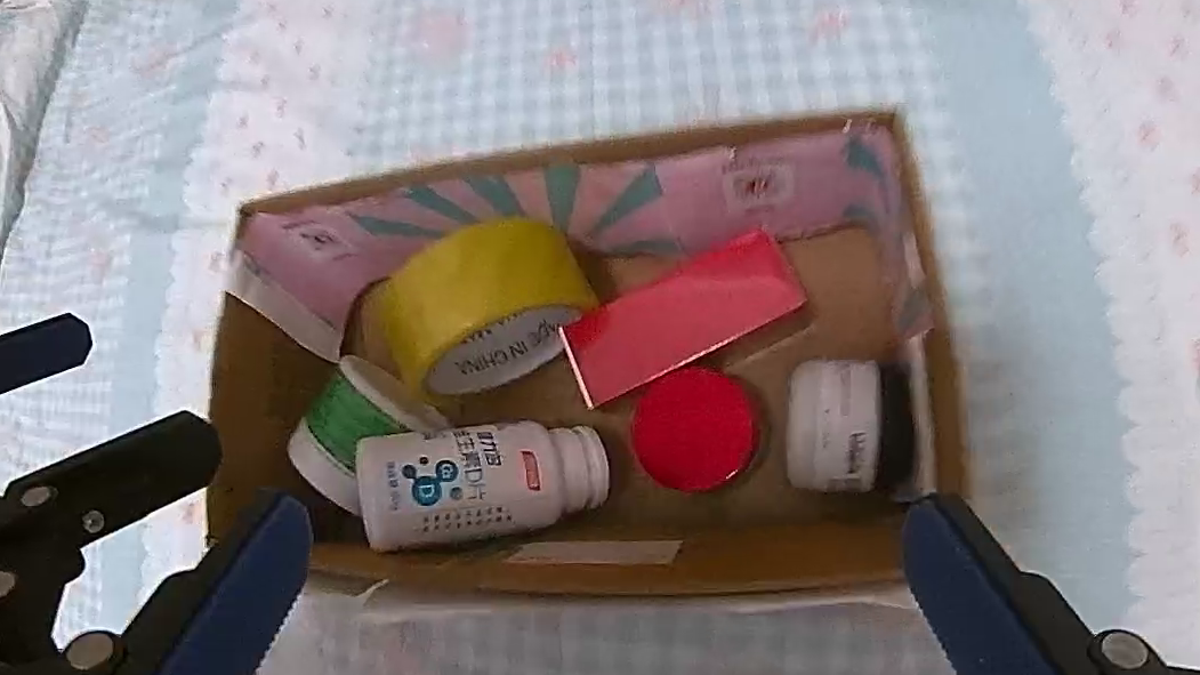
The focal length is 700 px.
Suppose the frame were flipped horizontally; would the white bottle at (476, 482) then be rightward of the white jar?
yes
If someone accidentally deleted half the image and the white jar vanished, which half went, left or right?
right
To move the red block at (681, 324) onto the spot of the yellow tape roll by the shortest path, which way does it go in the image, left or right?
left
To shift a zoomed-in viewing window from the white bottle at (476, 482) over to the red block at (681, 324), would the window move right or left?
right
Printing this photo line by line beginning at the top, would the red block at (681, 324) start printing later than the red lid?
no
